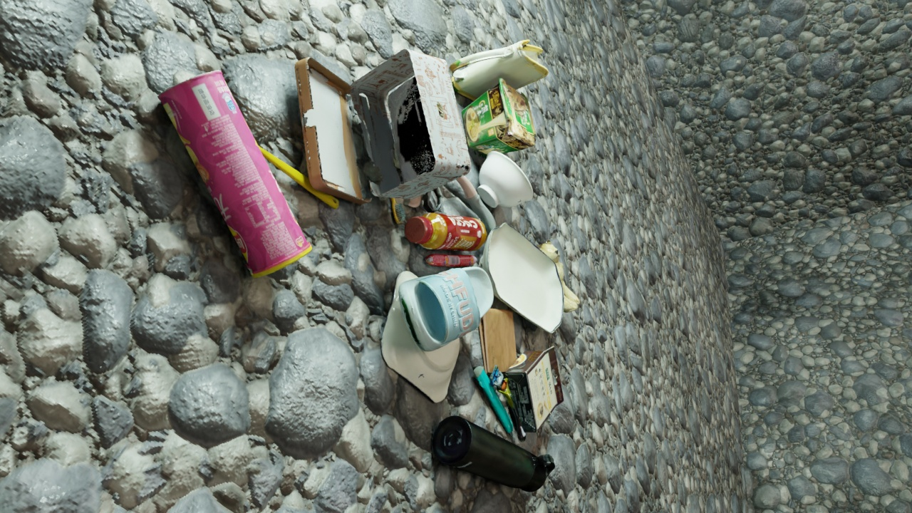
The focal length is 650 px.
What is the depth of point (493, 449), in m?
0.960
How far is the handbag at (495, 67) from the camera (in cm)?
122.6
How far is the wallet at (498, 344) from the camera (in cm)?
114.5
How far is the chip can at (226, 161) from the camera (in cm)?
69.7
